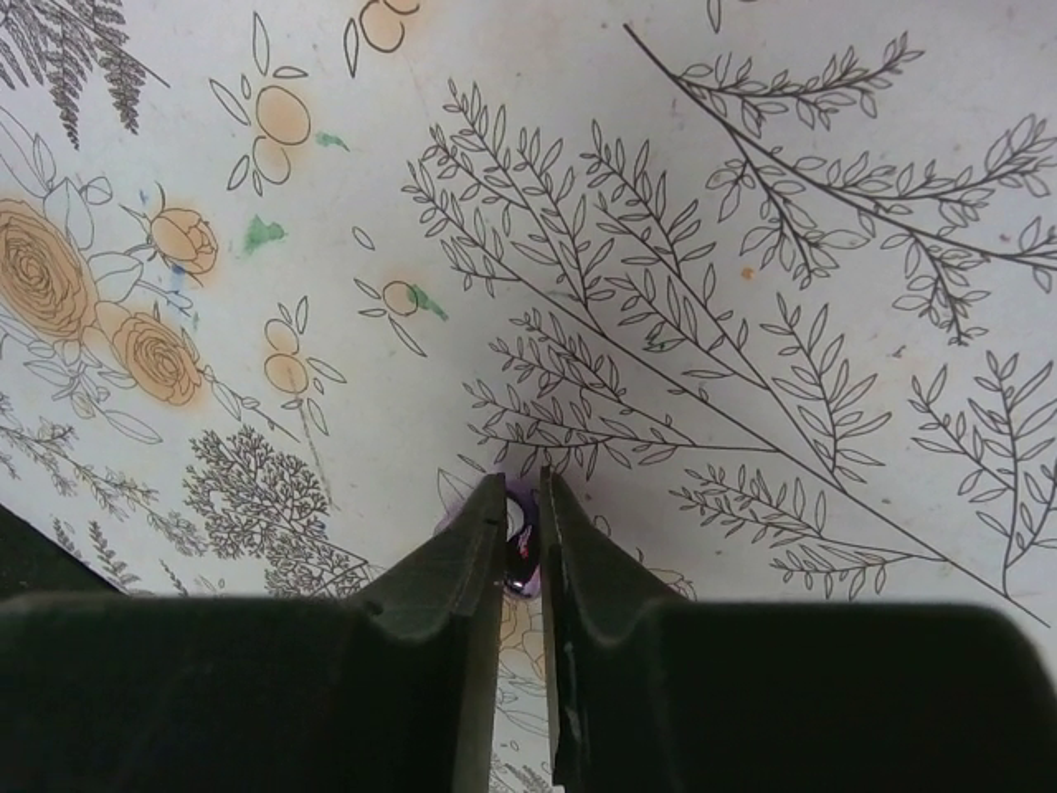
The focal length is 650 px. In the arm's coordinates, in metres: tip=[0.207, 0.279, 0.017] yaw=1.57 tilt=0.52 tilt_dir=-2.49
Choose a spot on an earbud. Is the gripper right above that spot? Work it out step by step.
Earbud: at (522, 546)
Going straight down, the gripper lands at: (529, 477)
Offset right in the picture ≈ 0.001 m
Offset up in the picture ≈ -0.016 m
Picture right, in the arm's axes = (cos(yaw), sin(yaw)) = (cos(1.57), sin(1.57)) = (0.001, 1.000)
Picture up, in the arm's axes = (-sin(yaw), cos(yaw)) = (-1.000, 0.001)
Move = offset right × picture right + offset up × picture up = 0.001 × (0.001, 1.000) + (-0.016) × (-1.000, 0.001) = (0.016, 0.001) m
Target = tip + move = (0.207, 0.279) + (0.016, 0.001) = (0.223, 0.280) m
Distance to move = √(0.016² + 0.001²) = 0.016 m
Lined up (within 0.02 m)? 0.016 < 0.02, so yes
